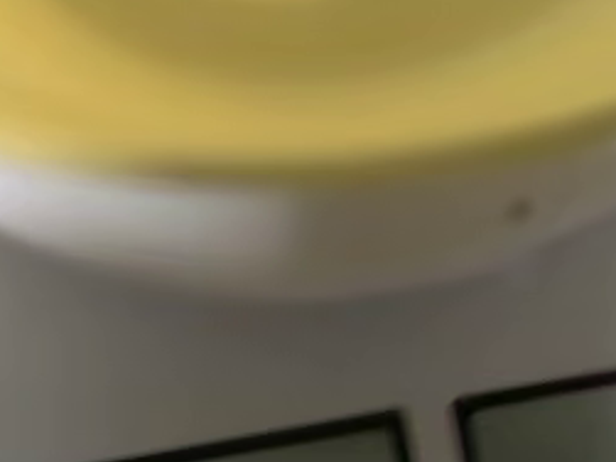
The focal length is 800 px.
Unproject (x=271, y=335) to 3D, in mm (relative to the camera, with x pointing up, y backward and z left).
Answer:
(-13, -98, 5)

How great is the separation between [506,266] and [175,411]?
44mm

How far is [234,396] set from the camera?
97mm

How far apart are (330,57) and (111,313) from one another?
41 mm

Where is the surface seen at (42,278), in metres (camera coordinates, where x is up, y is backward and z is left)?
(-0.006, -0.099, 0.034)

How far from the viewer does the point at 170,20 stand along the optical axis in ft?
0.276

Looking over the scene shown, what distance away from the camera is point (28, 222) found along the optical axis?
97 mm

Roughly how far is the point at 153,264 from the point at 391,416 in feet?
0.112

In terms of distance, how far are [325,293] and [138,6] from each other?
0.127ft

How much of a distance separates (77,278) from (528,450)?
5.9 centimetres

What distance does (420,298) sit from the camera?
0.320 ft

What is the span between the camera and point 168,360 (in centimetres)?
9.8

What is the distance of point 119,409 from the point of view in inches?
3.84

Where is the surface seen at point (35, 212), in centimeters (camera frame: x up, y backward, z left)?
(0.2, -9.5, 3.4)

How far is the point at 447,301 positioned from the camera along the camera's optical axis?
0.098 meters

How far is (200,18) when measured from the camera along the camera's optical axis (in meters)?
0.085

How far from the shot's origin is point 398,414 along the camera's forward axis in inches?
3.82
